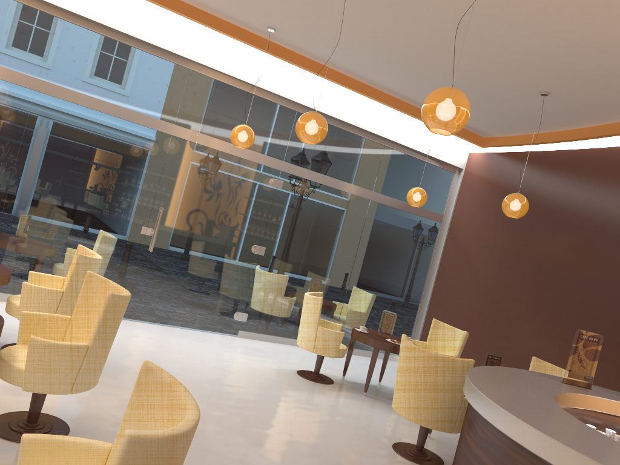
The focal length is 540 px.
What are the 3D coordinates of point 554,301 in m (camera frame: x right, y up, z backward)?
(3.26, -0.93, -7.17)

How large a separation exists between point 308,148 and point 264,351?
3005 millimetres

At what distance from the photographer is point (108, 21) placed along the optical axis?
646 cm

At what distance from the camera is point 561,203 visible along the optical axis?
7.45 metres

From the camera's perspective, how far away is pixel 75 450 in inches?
80.8

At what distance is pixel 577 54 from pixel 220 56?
429 cm

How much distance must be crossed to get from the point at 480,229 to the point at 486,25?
14.1ft

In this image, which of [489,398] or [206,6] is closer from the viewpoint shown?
[489,398]

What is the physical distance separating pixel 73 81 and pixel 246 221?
281 cm

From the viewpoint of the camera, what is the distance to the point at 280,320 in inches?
319

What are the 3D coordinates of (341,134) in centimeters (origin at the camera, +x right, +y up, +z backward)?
(48, 150, -821)

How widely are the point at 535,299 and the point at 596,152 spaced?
2.13 meters

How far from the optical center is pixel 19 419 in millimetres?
3519

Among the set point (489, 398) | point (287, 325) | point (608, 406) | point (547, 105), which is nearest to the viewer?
point (489, 398)

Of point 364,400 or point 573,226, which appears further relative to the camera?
point 573,226

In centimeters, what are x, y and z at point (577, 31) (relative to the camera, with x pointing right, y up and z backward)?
(233, 176, -469)

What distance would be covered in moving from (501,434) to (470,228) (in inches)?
259

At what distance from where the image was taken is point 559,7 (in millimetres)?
4389

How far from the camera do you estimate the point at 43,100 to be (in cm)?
632

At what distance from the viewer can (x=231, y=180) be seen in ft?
24.6

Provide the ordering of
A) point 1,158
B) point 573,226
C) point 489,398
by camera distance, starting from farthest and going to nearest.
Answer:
point 573,226, point 1,158, point 489,398

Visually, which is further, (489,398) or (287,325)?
(287,325)

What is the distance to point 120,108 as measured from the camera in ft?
22.0
